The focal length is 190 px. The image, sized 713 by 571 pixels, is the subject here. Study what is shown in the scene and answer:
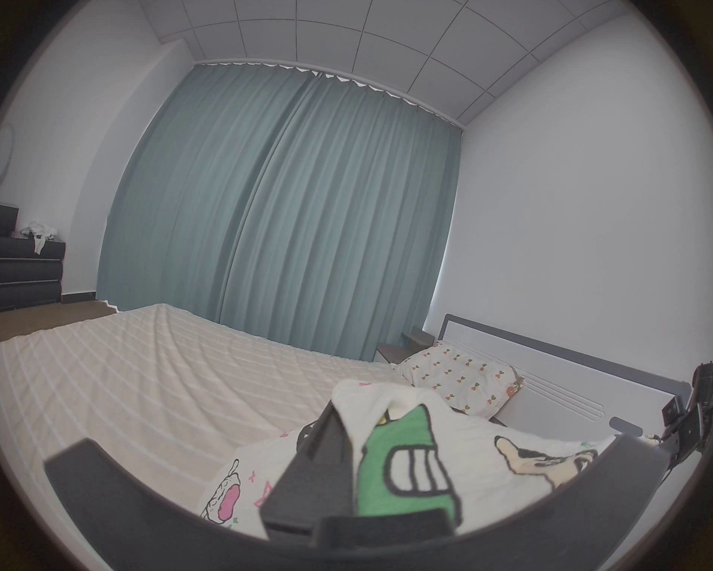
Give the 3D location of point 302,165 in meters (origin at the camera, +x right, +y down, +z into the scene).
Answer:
(-0.432, -0.961, 1.378)

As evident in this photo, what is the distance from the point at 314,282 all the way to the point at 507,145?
184.7cm

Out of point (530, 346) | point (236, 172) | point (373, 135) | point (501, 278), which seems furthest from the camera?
point (373, 135)

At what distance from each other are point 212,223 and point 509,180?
2199 millimetres

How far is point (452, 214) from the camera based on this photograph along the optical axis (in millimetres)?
1647

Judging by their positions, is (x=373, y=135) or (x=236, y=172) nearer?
(x=236, y=172)

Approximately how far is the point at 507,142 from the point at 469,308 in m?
1.317

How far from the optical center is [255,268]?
4.428 feet

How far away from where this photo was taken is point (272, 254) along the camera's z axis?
4.484 ft

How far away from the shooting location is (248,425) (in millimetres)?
431

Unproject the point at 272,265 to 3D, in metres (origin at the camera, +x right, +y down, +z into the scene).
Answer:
(-0.621, -0.146, 1.371)

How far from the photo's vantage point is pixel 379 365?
1211 mm

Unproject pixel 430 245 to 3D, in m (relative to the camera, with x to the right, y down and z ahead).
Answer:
(0.656, -0.357, 1.645)

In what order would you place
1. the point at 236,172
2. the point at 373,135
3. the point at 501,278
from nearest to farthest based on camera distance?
the point at 501,278 → the point at 236,172 → the point at 373,135

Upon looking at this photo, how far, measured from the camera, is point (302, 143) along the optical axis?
1.363 m

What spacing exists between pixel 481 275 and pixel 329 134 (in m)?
1.644

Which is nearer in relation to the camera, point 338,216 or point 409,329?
point 338,216

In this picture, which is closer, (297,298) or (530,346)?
(530,346)

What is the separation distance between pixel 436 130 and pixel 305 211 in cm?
163.1

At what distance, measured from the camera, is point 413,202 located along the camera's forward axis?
62.26 inches

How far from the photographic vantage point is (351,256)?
1490 mm

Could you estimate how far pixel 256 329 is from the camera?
53.86 inches

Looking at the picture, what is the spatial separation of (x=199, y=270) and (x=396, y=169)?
6.008ft
